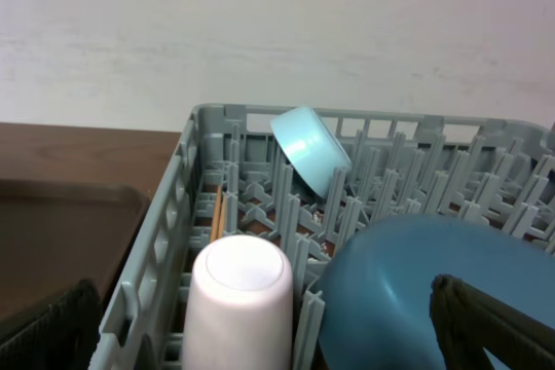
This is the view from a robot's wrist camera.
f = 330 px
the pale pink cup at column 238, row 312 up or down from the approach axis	down
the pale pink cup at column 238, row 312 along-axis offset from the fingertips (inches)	2.1
